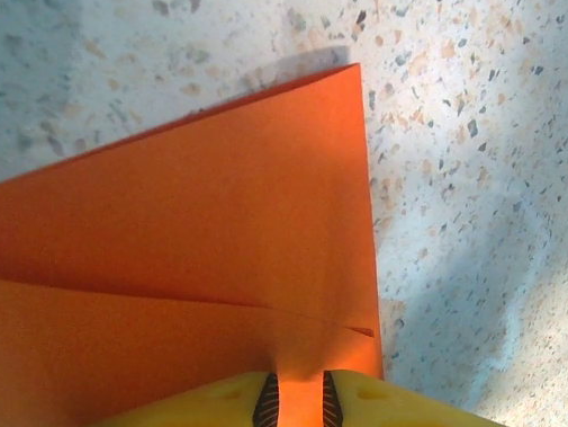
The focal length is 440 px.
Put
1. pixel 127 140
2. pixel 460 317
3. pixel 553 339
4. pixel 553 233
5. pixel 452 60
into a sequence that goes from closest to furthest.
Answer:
pixel 127 140
pixel 452 60
pixel 460 317
pixel 553 233
pixel 553 339

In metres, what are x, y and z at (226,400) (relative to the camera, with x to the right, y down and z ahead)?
(-0.010, 0.031, 0.073)

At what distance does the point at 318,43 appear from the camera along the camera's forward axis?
0.239ft

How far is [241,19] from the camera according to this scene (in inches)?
2.52

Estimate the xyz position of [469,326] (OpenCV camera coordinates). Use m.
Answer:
(0.059, 0.036, 0.137)

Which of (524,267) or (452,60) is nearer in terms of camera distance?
(452,60)

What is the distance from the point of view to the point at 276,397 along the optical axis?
0.087 m

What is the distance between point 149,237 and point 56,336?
0.019m

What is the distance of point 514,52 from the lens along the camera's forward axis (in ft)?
0.343

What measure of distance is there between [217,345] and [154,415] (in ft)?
0.053

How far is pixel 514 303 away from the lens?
0.153 m

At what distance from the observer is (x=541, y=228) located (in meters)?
0.145

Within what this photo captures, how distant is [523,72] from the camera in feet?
0.359

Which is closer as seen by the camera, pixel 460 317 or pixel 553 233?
pixel 460 317

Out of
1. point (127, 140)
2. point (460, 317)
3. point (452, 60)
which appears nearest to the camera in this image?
point (127, 140)

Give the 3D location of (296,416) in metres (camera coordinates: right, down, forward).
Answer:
(0.003, 0.046, 0.098)

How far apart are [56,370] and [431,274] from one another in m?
0.089

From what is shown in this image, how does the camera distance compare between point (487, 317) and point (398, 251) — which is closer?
point (398, 251)

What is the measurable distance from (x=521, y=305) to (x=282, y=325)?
0.113 metres

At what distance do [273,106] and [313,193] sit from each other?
1.8cm

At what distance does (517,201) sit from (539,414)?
150 millimetres

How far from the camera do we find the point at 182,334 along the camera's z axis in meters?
0.074

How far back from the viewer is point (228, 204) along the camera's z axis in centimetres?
7.0
